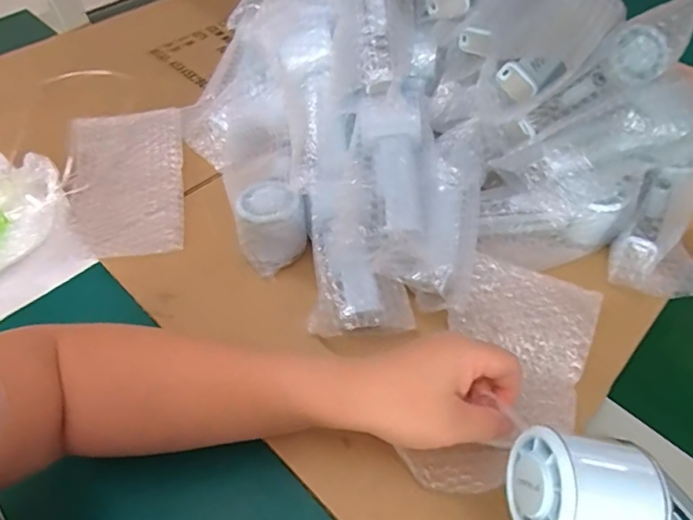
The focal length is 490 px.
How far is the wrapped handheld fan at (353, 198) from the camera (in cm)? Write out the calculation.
Edge pixels: (328, 94), (332, 336)
True size ≈ 21.0 cm
Apparent size = sqrt((332 - 328)^2 + (336 - 94)^2) = 242 px
Depth = focal length * true size / apparent size = 490 * 21.0 / 242 = 42.5 cm
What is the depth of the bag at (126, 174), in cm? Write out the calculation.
Edge pixels: (126, 114), (126, 256)
True size ≈ 15.4 cm
Apparent size = 256 - 114 = 142 px
Depth = focal length * true size / apparent size = 490 * 15.4 / 142 = 53.1 cm
